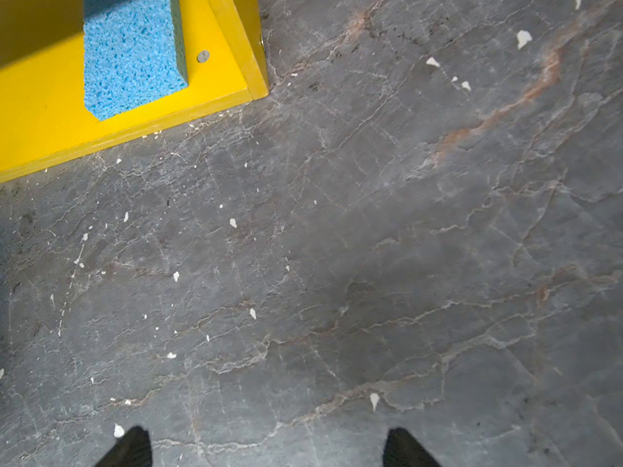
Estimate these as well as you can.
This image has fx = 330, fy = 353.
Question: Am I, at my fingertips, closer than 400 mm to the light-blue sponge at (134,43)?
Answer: Yes

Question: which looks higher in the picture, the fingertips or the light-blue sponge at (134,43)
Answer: The light-blue sponge at (134,43)

